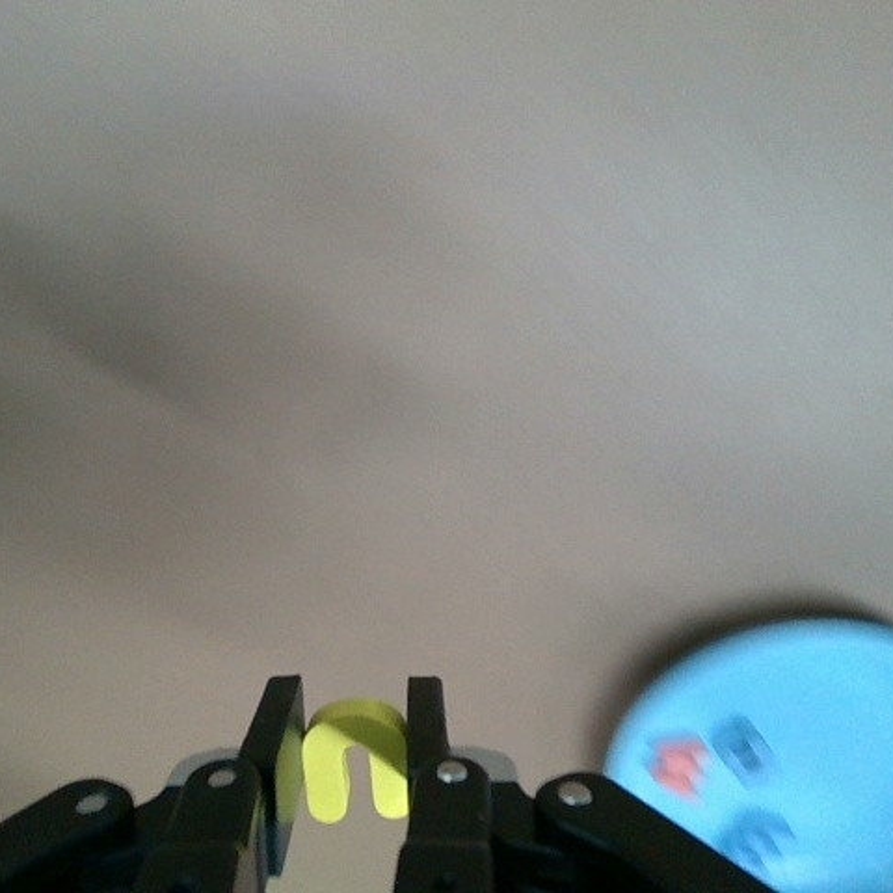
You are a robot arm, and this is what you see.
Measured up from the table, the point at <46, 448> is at 0.0 inches.
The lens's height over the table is 12.7 inches.
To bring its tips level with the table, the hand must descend 7.5 inches.
